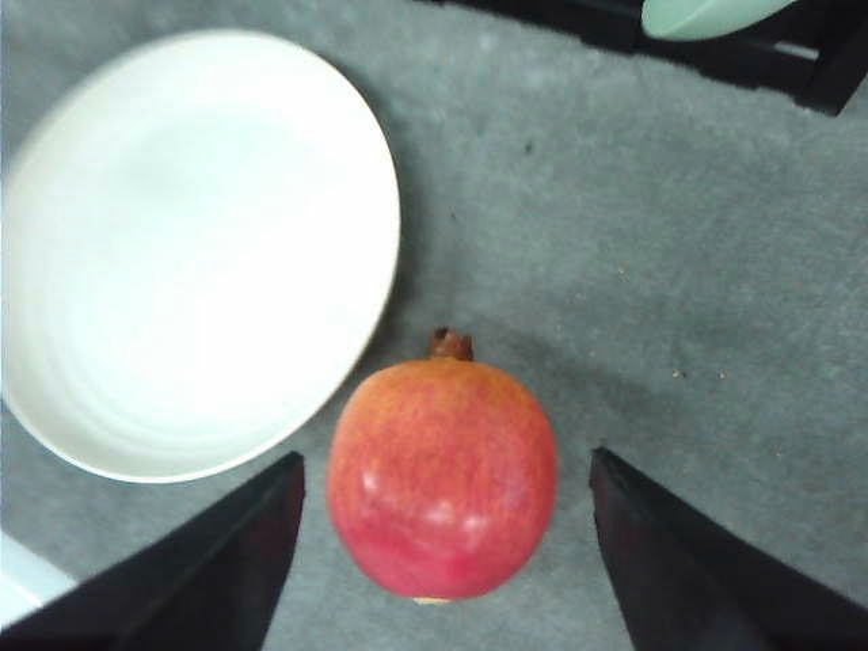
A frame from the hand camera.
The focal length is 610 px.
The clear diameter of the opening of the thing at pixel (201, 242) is 19cm.
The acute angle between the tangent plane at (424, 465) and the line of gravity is 78°.
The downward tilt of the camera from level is 72°.
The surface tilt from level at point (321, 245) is 7°.
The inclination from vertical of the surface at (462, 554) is 55°.
